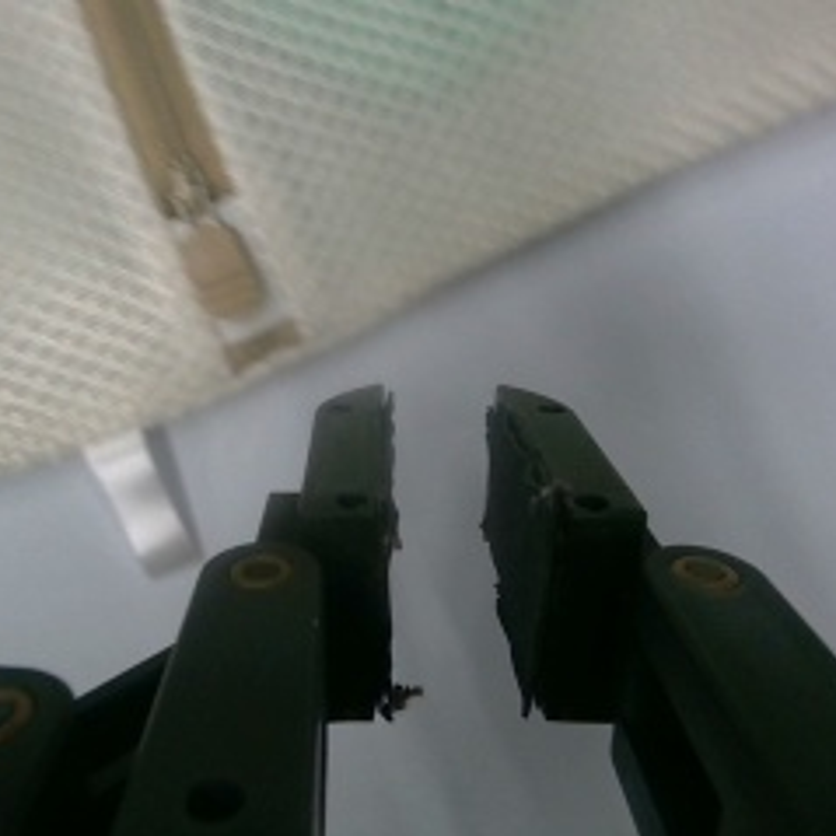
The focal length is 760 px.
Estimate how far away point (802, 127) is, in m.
0.161
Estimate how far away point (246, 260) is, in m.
0.149
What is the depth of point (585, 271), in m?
0.159
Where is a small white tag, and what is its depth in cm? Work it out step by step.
Location: (120, 459)
Endpoints: (111, 440), (170, 563)
Size in pixels = sqrt((170 - 111)^2 + (563 - 440)^2) = 136 px
Actual size: about 2.7 cm
Depth = focal length * actual size / size in pixels = 760 * 2.7 / 136 = 15.1 cm
